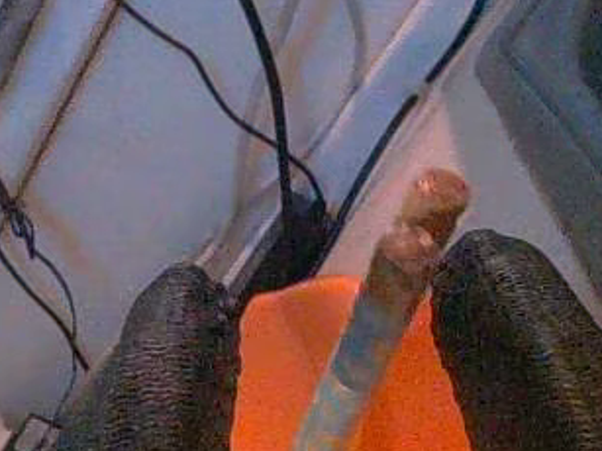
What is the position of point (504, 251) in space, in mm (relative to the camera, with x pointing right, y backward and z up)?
(23, -92, -3)

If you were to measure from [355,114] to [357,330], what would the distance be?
1.428 ft

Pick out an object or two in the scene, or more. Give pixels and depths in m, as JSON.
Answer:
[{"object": "thin brown-handled utensil", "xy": [359, 340], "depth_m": 0.102}]

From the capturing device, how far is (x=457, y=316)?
0.09m

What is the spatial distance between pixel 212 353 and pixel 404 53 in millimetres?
447

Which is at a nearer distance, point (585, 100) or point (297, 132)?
point (585, 100)

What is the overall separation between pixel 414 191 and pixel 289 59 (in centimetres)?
42.6

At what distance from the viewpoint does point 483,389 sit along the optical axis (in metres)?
0.09

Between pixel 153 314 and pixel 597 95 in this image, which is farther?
pixel 597 95

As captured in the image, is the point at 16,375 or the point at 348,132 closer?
the point at 348,132

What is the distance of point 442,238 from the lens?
3.59 inches

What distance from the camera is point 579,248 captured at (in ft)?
0.82

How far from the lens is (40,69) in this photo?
51.5cm

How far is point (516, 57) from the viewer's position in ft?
1.31

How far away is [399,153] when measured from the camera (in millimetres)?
489

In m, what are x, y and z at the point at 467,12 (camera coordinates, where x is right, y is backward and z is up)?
(0.101, -0.489, 0.129)

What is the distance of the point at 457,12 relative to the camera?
0.49 m
